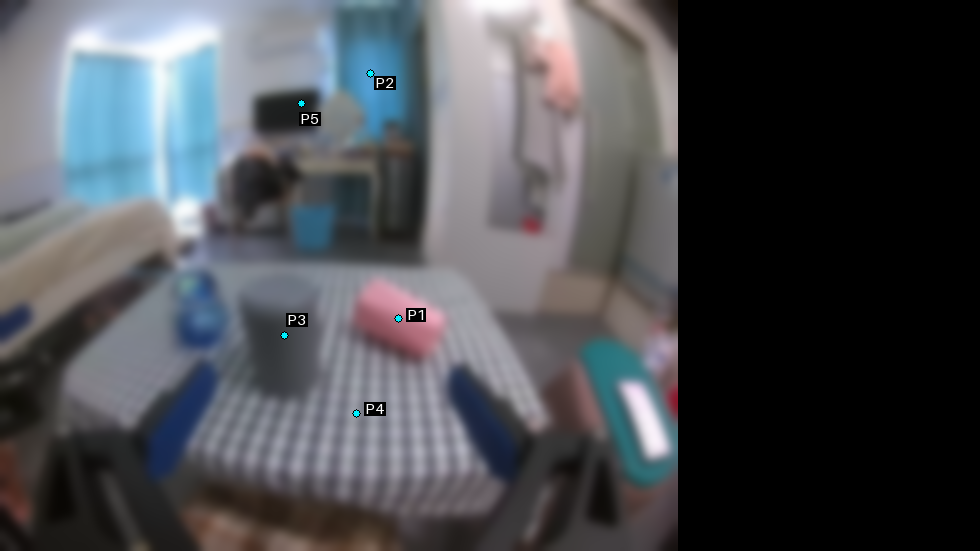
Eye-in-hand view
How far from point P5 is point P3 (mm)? 2867 millimetres
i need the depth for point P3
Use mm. 216 millimetres
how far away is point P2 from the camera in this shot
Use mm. 2217 millimetres
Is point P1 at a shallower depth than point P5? yes
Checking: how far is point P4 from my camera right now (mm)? 228 millimetres
